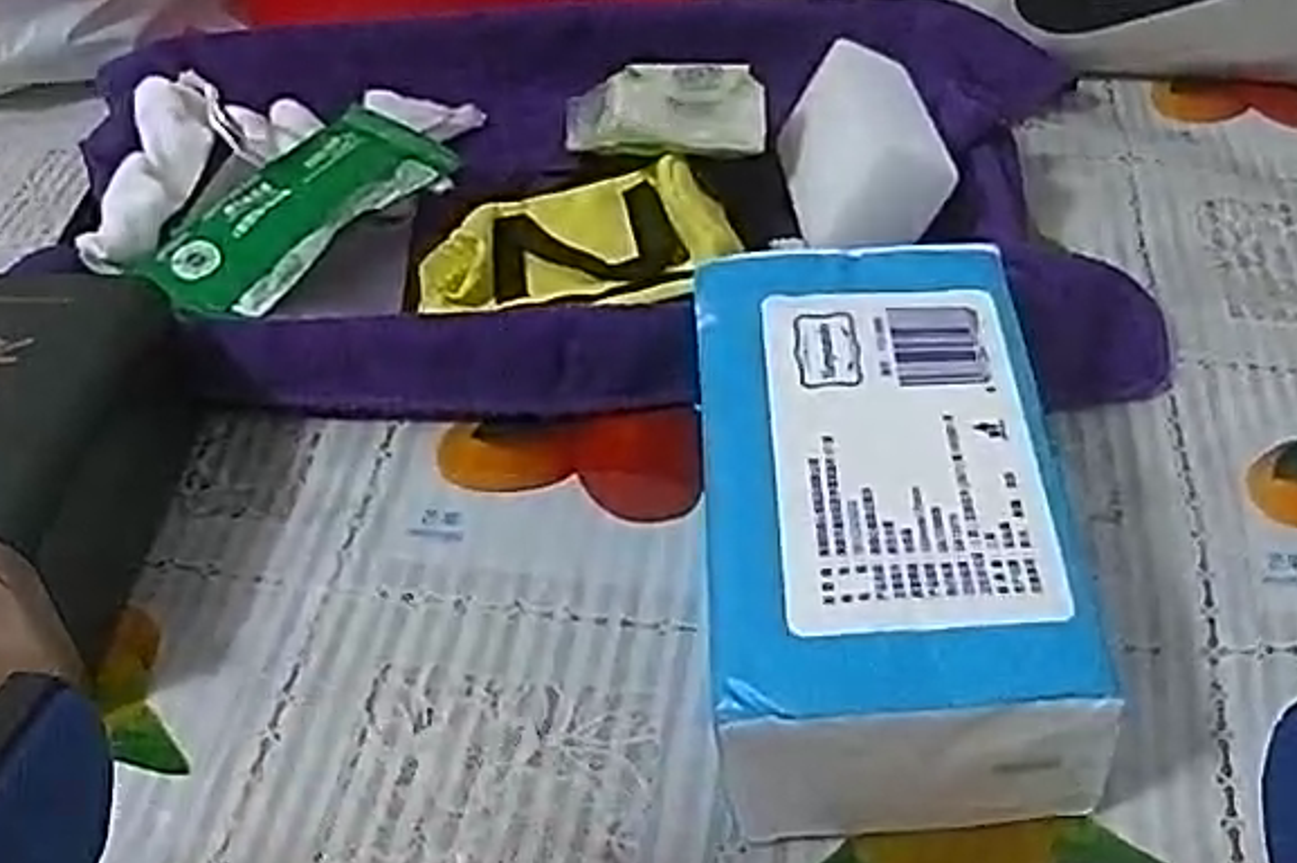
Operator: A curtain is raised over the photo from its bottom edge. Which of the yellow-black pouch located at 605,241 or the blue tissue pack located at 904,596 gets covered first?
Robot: the blue tissue pack
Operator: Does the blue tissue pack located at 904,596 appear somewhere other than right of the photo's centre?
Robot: no
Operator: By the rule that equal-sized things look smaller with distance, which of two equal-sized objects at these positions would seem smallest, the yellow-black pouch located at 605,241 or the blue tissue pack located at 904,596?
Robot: the yellow-black pouch
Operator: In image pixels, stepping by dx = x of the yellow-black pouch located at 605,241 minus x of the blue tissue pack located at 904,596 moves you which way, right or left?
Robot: left
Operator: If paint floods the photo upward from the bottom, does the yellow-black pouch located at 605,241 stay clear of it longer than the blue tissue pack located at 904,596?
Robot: yes
